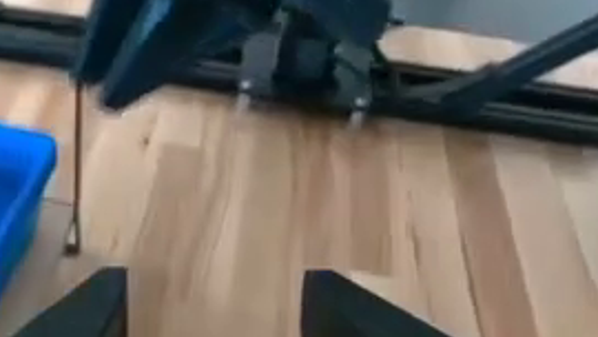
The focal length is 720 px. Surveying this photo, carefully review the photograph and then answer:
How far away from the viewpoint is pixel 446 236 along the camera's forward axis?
60.6 cm

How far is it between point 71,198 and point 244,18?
0.284 metres

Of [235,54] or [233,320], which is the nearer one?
[233,320]

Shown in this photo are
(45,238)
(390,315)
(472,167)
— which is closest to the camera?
(390,315)

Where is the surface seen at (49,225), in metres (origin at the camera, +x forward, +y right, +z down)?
(0.496, -0.180, 0.041)

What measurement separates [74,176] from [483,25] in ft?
7.365

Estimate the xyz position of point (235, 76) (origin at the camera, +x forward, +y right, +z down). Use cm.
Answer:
(69.8, -6.3, -8.9)

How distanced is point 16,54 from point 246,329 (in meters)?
0.371

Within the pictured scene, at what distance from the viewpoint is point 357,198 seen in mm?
618

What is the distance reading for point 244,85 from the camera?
69.1 cm

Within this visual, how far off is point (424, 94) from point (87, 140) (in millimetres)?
320

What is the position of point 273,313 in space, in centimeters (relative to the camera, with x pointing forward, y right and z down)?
(51.1, -2.0, 10.3)

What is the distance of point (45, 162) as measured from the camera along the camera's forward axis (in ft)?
1.373

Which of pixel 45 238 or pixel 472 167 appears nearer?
pixel 45 238

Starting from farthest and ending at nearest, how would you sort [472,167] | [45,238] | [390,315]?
[472,167] → [45,238] → [390,315]

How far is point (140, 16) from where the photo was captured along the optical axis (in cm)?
31.7

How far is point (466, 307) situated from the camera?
1.811 ft

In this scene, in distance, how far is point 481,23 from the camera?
8.611ft

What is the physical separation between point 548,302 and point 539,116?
0.721ft

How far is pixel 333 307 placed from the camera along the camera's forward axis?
0.093 m

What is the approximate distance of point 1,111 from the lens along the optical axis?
61.1 centimetres

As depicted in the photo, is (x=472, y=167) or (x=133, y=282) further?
(x=472, y=167)

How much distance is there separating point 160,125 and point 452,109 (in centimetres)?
27.6
